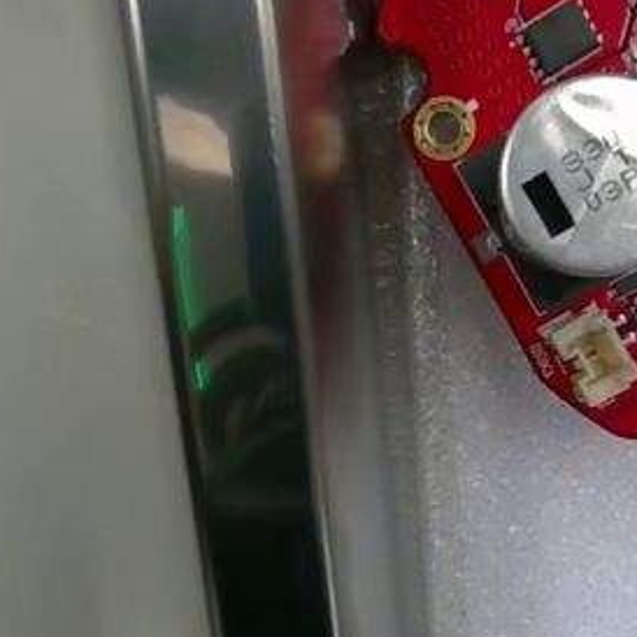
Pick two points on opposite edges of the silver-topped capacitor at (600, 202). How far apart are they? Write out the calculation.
Physical size ≈ 1.6 cm
Opposite edges: (600, 77), (600, 277)
Size in pixels = 277 - 77 = 200 px
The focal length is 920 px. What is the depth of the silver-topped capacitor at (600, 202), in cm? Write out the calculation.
Distance = focal length * physical size / size in pixels = 920 * 1.6 / 200 = 7.4 cm
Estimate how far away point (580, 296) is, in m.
0.089
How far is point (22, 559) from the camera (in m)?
0.116
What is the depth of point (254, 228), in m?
0.073
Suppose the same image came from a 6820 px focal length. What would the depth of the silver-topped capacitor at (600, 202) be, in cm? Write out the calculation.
Distance = focal length * physical size / size in pixels = 6820 * 1.6 / 200 = 54.6 cm
